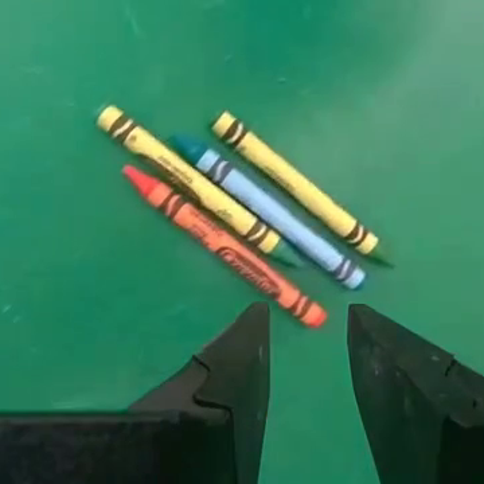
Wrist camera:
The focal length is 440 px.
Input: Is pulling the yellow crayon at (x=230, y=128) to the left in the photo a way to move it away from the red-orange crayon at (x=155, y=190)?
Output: No
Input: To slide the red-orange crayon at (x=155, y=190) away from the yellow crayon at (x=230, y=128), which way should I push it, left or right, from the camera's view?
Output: Left
